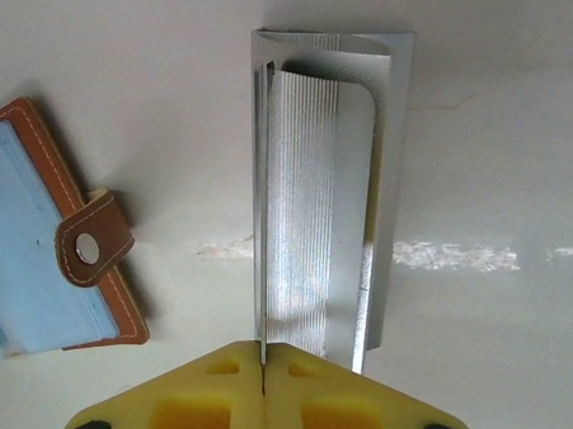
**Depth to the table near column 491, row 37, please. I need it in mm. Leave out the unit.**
128

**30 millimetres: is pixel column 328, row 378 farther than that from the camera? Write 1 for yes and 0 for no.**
1

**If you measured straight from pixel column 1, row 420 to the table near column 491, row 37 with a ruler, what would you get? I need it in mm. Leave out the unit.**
311

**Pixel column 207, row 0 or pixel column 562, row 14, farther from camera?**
pixel column 207, row 0

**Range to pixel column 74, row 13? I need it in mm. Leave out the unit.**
159

